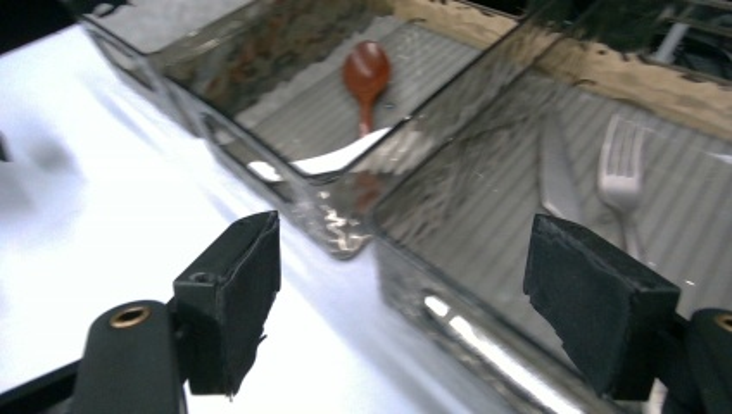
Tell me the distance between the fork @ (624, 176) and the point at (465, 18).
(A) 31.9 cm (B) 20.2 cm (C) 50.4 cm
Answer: B
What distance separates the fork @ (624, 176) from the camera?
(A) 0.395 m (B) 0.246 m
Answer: B
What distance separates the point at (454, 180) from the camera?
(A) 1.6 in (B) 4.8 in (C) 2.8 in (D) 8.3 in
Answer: D
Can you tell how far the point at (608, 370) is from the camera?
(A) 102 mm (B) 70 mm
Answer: B
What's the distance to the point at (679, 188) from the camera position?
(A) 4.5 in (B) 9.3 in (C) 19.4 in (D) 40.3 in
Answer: B
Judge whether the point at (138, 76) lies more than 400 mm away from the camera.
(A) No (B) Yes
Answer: A
